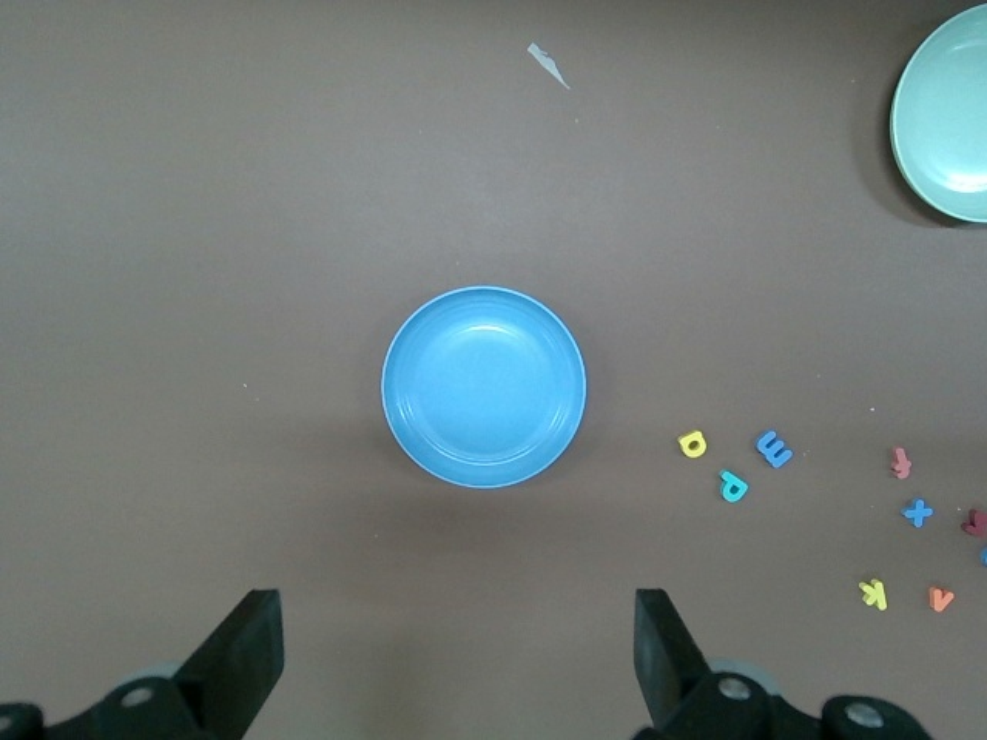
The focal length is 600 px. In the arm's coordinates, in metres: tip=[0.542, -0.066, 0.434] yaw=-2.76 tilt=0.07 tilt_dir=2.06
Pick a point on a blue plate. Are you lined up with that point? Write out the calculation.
Blue plate: pixel (485, 373)
Going straight down, the gripper lands at: (484, 370)
Offset right in the picture ≈ -0.001 m
Offset up in the picture ≈ -0.004 m
Picture right, in the arm's axes = (cos(yaw), sin(yaw)) = (cos(-2.76), sin(-2.76)) = (-0.928, -0.372)
Picture up, in the arm's axes = (-sin(yaw), cos(yaw)) = (0.372, -0.928)
Move = offset right × picture right + offset up × picture up = -0.001 × (-0.928, -0.372) + (-0.004) × (0.372, -0.928) = (-0.001, 0.004) m
Target = tip + move = (0.542, -0.066) + (-0.001, 0.004) = (0.541, -0.062) m
Distance to move = √((-0.001)² + 0.004²) = 0.004 m
Lined up (within 0.02 m)? 0.004 < 0.02, so yes
